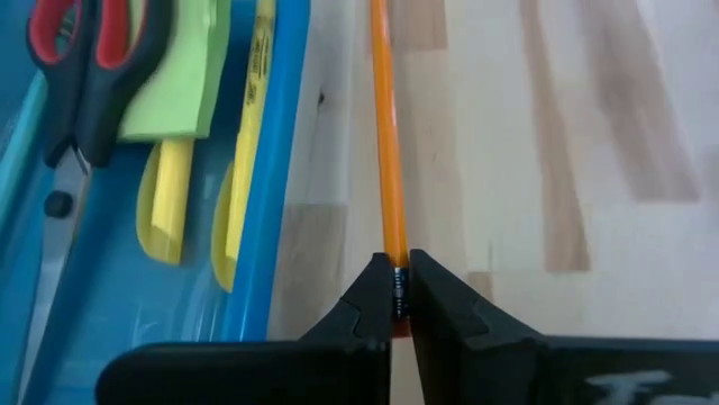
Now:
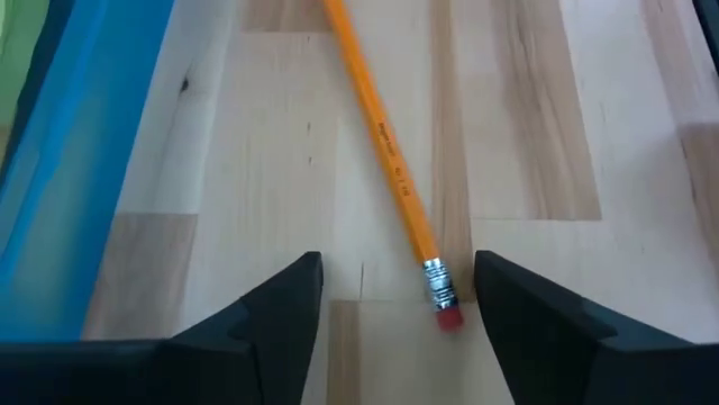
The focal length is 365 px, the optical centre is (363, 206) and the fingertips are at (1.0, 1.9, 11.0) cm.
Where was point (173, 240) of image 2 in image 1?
[328, 226]
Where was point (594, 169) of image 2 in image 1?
[688, 150]
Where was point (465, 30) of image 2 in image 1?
[555, 31]
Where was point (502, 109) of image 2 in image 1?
[597, 106]
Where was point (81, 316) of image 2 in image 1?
[269, 296]
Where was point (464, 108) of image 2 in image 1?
[562, 106]
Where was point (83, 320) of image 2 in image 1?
[270, 298]
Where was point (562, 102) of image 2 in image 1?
[650, 96]
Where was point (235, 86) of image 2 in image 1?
[363, 98]
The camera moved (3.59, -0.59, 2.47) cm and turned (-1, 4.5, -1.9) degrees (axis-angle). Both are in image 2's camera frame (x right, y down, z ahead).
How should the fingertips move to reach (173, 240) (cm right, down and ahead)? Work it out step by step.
Match in image 1: (328, 226)
Lens distortion: small
Corrected for the turn = (328, 226) rotated by (1, -4.5, 1.9) degrees = (298, 218)
Shift in x = 298 - 173 = 125 px
Pixels from centre = 298 - 363 = -65 px
Depth = (focal length * move right - pixels from centre * move ahead) / shift = (365 * 3.59 - (-65) * 2.47) / 125 = (1310.35 - (-160.55)) / 125 = 1470.9 / 125 = 11.8 cm
Right of the camera = (x - centre x) * depth / focal length = (173 - 363) * 11.8 / 365 = -6.1 cm
Down from the camera = (y - centre y) * depth / focal length = (240 - 206) * 11.8 / 365 = 1.1 cm
From the fingertips = (right, down, depth) - fingertips = (-6.1, 1.1, 11.8) - (1.0, 1.9, 11.0) = (-7.1, -0.8, 0.8) cm
Between the fingers? no
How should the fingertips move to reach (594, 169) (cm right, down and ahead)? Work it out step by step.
Match in image 1: (688, 150)
Lens distortion: small
Corrected for the turn = (688, 150) rotated by (1, -4.5, 1.9) degrees = (642, 157)
Shift in x = 642 - 594 = 48 px
Pixels from centre = 642 - 363 = 279 px
Depth = (focal length * move right - pixels from centre * move ahead) / shift = (365 * 3.59 - 279 * 2.47) / 48 = (1310.35 - 689.13) / 48 = 621.22 / 48 = 12.9 cm
Right of the camera = (x - centre x) * depth / focal length = (594 - 363) * 12.9 / 365 = 8.2 cm
Down from the camera = (y - centre y) * depth / focal length = (169 - 206) * 12.9 / 365 = -1.3 cm
From the fingertips = (right, down, depth) - fingertips = (8.2, -1.3, 12.9) - (1.0, 1.9, 11.0) = (7.2, -3.2, 1.9) cm
Between the fingers? no
